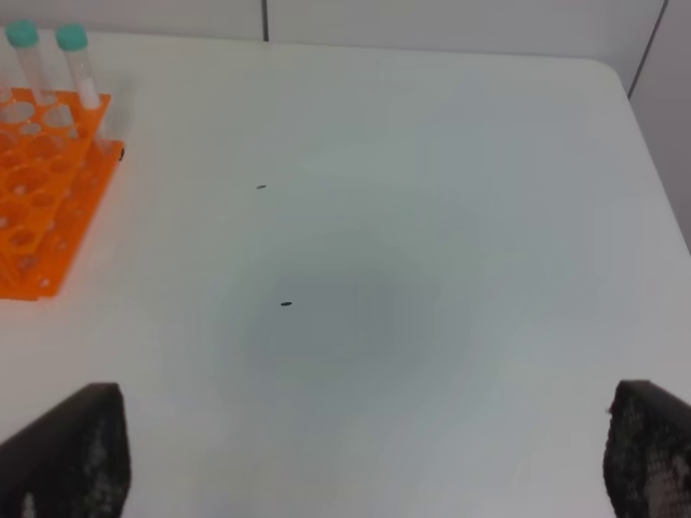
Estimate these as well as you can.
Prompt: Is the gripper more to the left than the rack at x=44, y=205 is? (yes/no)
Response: No

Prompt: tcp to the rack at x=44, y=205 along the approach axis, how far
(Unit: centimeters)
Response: 35.3cm

